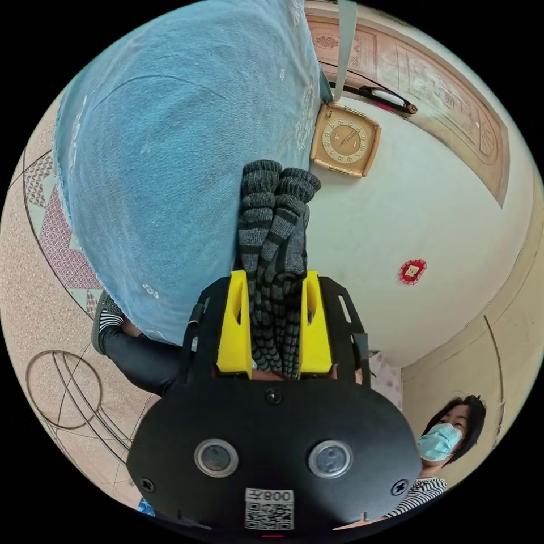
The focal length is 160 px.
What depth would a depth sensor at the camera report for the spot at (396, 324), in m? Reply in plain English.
I'd say 1.8 m.
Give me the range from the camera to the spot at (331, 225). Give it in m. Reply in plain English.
It's about 1.2 m away.
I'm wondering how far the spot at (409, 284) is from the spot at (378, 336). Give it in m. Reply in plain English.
Close to 1.1 m.
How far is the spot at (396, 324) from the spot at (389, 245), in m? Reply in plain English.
They're about 1.3 m apart.
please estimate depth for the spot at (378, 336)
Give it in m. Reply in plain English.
2.0 m or so.
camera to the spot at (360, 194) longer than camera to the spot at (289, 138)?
Yes
